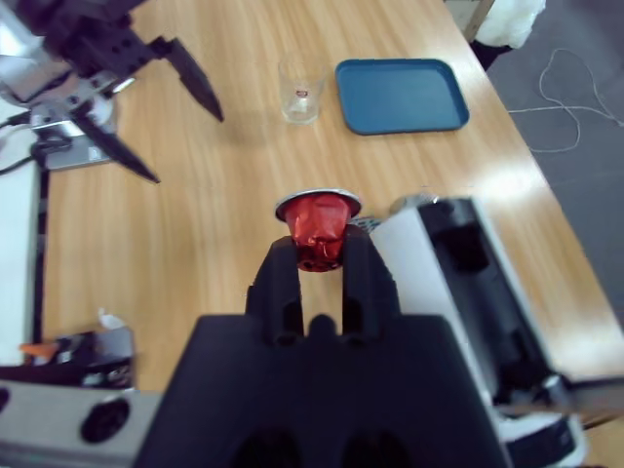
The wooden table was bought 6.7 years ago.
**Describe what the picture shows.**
A dark gripper holds a shiny red capsule above a wooden table with a blue tray, a clear glass, a white and black machine and another robotic gripper at the left.

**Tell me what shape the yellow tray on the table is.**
The tray is blue, and it's rectangular.

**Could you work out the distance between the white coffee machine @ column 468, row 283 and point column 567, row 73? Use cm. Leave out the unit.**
231.3

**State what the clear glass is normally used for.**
Holding drinks.

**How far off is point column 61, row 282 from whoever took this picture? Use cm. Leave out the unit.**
37.5

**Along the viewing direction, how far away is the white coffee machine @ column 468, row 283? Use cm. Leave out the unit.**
19.9

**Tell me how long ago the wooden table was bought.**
6.7 years ago.

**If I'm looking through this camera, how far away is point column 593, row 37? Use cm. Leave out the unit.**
185.5

